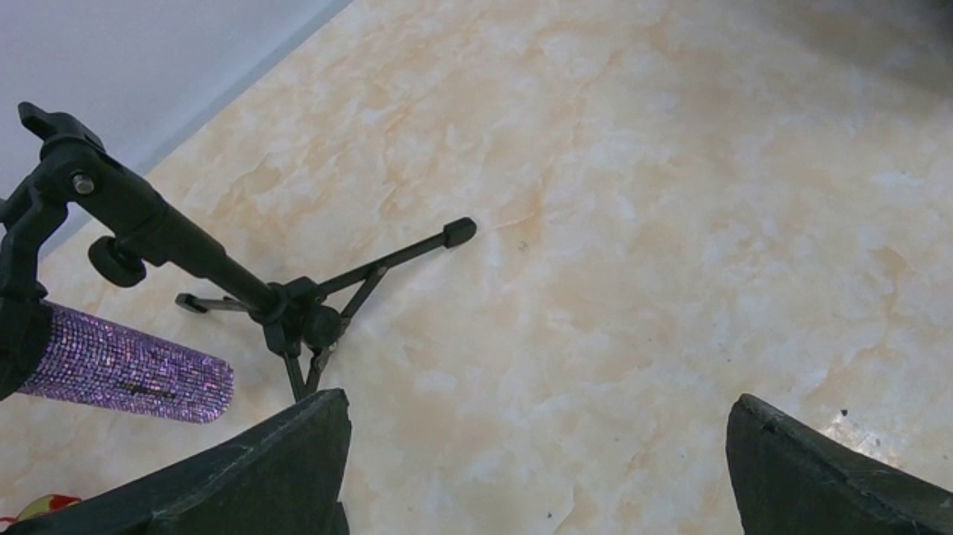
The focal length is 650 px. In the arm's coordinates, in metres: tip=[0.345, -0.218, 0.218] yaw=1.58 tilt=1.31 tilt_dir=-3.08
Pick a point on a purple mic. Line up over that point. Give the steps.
Purple mic: pixel (113, 368)
Where the gripper would land: (615, 530)
Error right in the picture ~ -0.201 m
Error up in the picture ~ 0.057 m
Picture right, in the arm's axes = (cos(yaw), sin(yaw)) = (cos(1.58), sin(1.58)) = (-0.009, 1.000)
Picture up, in the arm's axes = (-sin(yaw), cos(yaw)) = (-1.000, -0.009)
Move = error right * picture right + error up * picture up = -0.201 * (-0.009, 1.000) + 0.057 * (-1.000, -0.009) = (-0.055, -0.202) m
New position = tip + move = (0.345, -0.218) + (-0.055, -0.202) = (0.290, -0.420) m
Length of the move = sqrt((-0.055)**2 + (-0.202)**2) = 0.209 m
Lined up before moving (within 0.02 m)? 0.209 >= 0.02, so no
